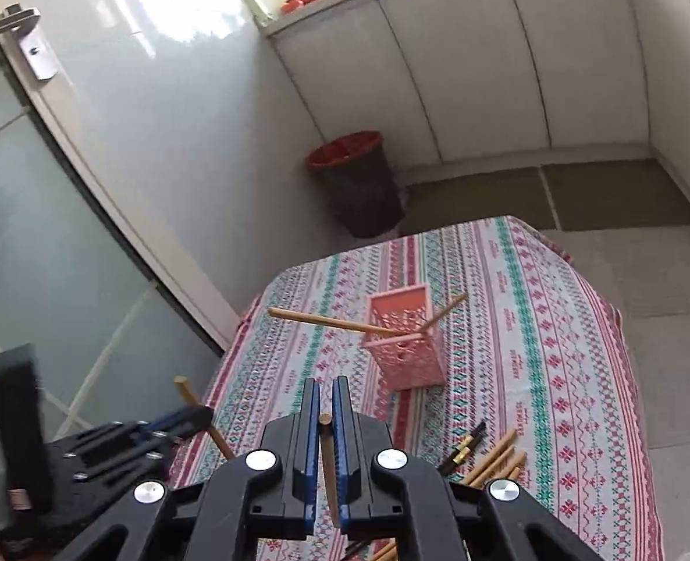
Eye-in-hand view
[request] Quick one: the dark waste bin near 359,183 nearer the lens than the patterned tablecloth near 554,361? (Y/N)
[reply] N
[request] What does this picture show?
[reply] Robot grippers reach over a cloth-covered table with a pink openwork holder and several sticks, with a dark bin standing near the wall behind.
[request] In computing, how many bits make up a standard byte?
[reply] A standard byte is made up of eight bits.
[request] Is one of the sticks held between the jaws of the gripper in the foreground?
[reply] Yes, it is.
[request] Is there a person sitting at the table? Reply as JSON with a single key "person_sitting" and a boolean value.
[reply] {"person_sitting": false}
[request] The spot at pixel 333,126 closer than 3 m to the lens? (Y/N)
[reply] Y
